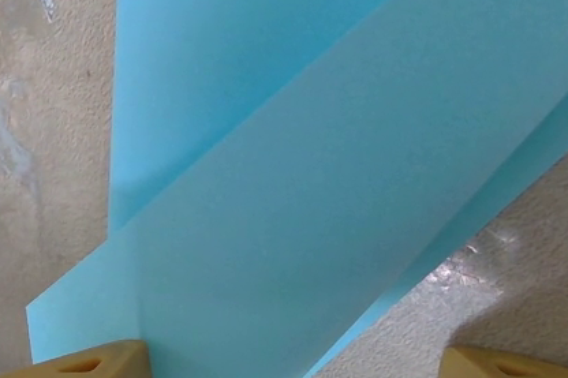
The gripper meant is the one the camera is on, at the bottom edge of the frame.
(1) From the hand camera, give the paper located at (331, 118)'s vertical offset from the gripper centerline.
A) 0.05 meters up
B) 0.05 meters down
Solution: A) 0.05 meters up
